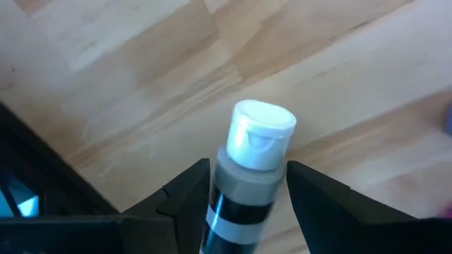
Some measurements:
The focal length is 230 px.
For a straight-on approach to the white flip cap, what lateral and vertical repositioning does the gripper need first, in millimetres? Roughly is fine. Spell it out. -> Right by zero millimetres / up by twenty-eight millimetres.
The paint bottle — how much sideways and how much up or down to line up, in millimetres? Roughly is fine. Spell it out. -> Left by ten millimetres / down by eleven millimetres.
